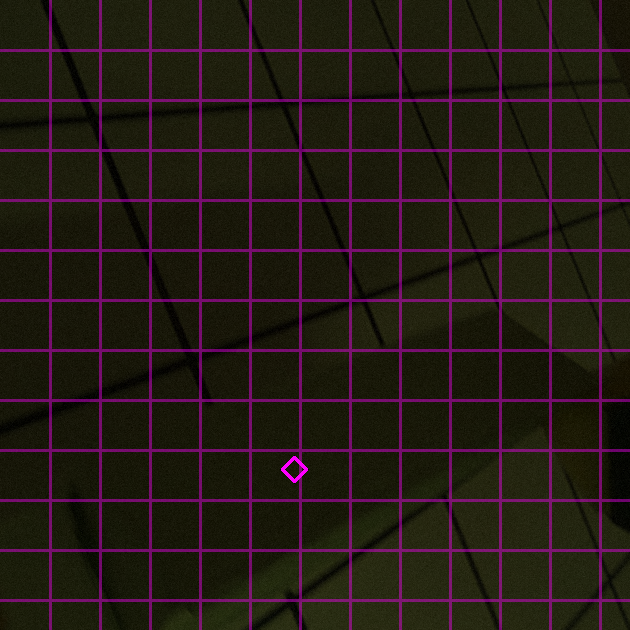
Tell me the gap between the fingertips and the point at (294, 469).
About 56 mm

